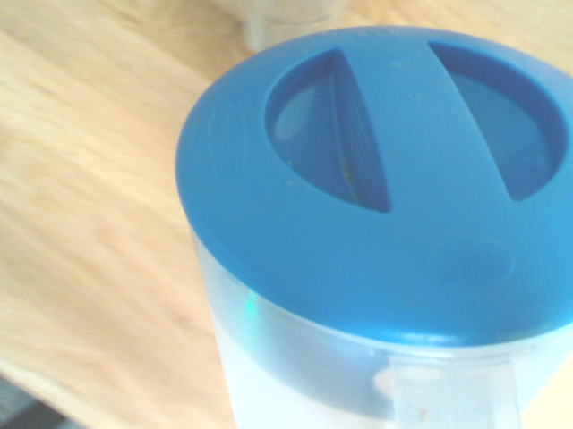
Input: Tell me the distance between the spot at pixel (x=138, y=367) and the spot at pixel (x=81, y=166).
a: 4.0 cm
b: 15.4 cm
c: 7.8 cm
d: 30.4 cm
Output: b: 15.4 cm
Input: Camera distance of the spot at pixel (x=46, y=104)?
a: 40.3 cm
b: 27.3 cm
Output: a: 40.3 cm
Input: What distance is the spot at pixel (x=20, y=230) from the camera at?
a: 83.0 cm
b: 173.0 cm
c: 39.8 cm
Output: c: 39.8 cm
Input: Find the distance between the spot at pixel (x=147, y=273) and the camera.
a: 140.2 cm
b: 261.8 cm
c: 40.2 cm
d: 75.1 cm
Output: c: 40.2 cm
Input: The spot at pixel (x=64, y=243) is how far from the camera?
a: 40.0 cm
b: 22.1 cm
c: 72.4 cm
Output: a: 40.0 cm
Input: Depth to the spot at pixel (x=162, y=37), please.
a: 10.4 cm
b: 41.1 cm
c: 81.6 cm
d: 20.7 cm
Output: b: 41.1 cm
